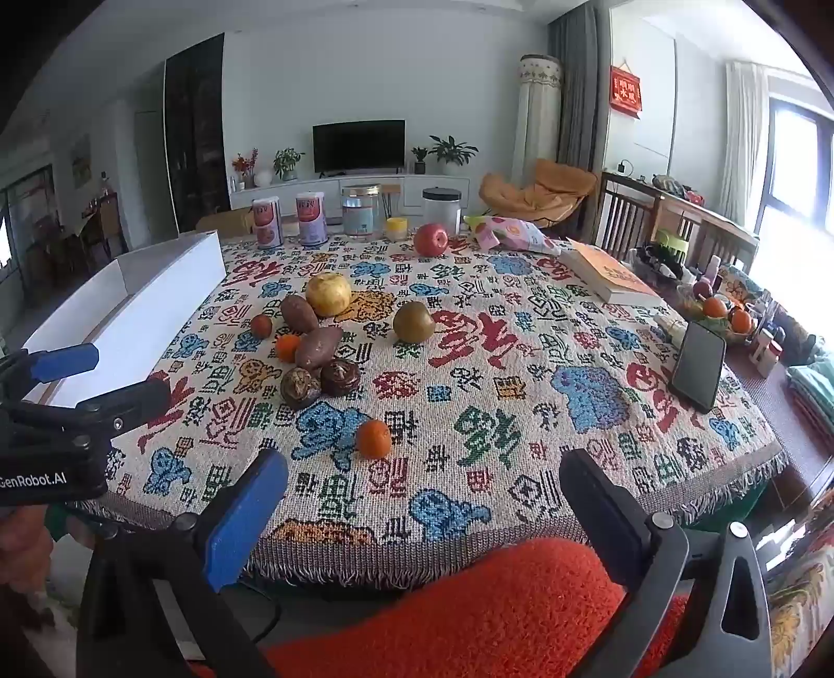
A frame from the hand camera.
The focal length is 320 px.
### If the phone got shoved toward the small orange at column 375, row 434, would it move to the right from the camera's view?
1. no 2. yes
1.

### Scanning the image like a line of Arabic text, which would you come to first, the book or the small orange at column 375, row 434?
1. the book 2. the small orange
1.

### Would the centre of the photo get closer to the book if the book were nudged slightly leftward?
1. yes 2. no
1.

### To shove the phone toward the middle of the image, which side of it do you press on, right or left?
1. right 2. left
1.

